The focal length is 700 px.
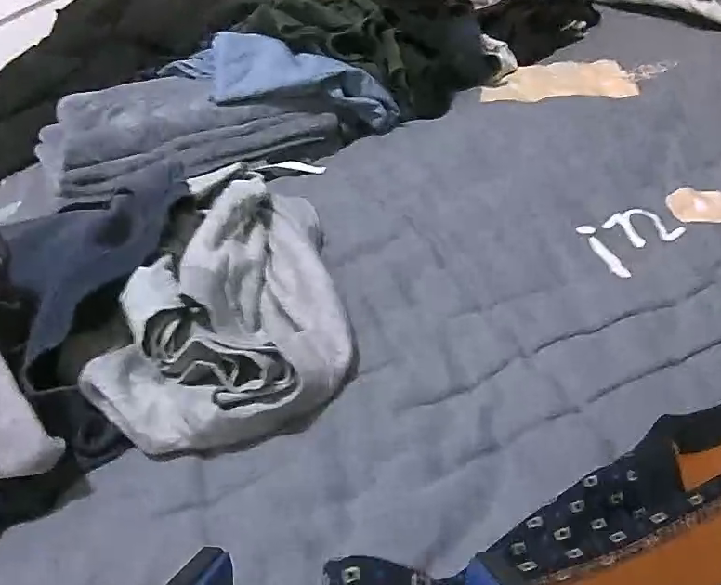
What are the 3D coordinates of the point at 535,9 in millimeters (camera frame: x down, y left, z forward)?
(-428, -257, 960)

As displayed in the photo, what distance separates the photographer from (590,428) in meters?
0.31

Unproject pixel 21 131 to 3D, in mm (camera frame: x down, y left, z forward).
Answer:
(-324, 631, 1188)

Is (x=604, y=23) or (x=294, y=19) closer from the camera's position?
(x=294, y=19)

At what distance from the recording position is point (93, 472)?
36.3 cm

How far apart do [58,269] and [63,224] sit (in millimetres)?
50

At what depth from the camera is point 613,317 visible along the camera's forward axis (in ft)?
1.24

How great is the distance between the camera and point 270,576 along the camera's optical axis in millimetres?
274

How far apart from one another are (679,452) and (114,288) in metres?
0.33

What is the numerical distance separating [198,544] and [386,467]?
0.10 metres

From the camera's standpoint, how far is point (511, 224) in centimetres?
50.0

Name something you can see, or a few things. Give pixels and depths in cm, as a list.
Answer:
- bed (468, 302): 42.1 cm
- crumpled grey sweatshirt (226, 331): 40.5 cm

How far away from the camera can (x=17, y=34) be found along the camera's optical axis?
1.47 meters

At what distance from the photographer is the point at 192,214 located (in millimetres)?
455

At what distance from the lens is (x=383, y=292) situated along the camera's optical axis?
451 mm

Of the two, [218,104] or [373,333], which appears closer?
[373,333]

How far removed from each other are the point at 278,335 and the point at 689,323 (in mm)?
235

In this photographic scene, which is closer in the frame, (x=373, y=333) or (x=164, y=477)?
(x=164, y=477)
